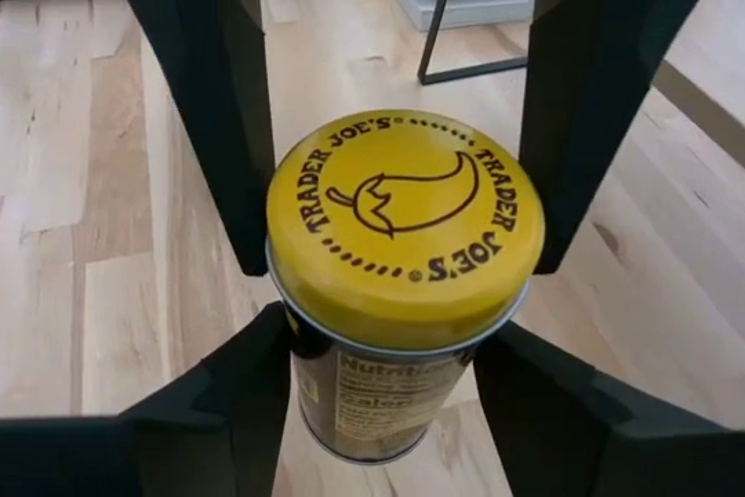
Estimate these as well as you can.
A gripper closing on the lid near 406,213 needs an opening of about 4.5 cm.
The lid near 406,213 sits 7.3 cm from the camera.
